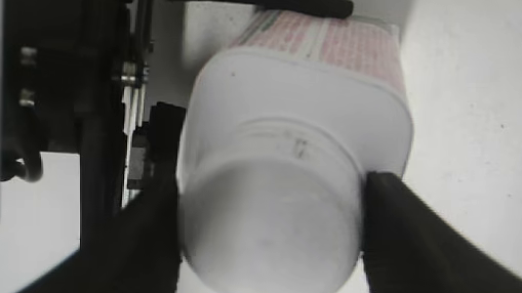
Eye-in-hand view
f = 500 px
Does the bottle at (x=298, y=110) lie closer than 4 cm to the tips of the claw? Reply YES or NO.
YES

